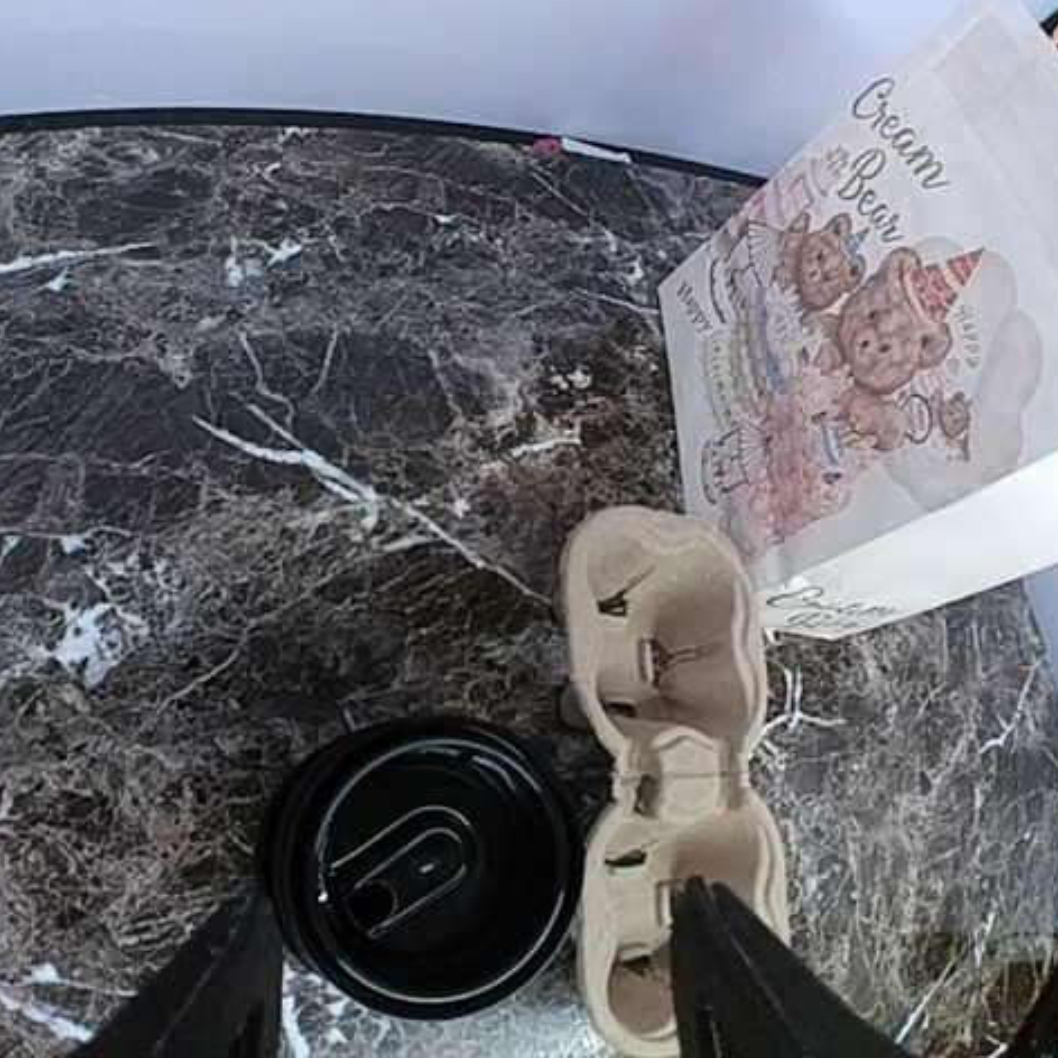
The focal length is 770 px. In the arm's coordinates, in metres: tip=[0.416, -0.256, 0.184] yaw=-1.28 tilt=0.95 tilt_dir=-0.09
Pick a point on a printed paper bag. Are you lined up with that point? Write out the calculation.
Printed paper bag: pixel (935, 335)
Spot straight below the gripper: (239, 883)
Error right in the image ≈ 0.204 m
Error up in the image ≈ 0.181 m
Image right, in the arm's axes = (cos(yaw), sin(yaw)) = (cos(-1.28), sin(-1.28)) = (0.287, -0.958)
Image up, in the arm's axes = (-sin(yaw), cos(yaw)) = (0.958, 0.287)
Move = error right × image right + error up × image up = 0.204 × (0.287, -0.958) + 0.181 × (0.958, 0.287) = (0.232, -0.143) m
Goal = tip + move = (0.416, -0.256) + (0.232, -0.143) = (0.648, -0.399) m
Length of the move = √(0.232² + (-0.143)²) = 0.273 m
Lined up (within 0.02 m)? 0.273 ≥ 0.02, so no
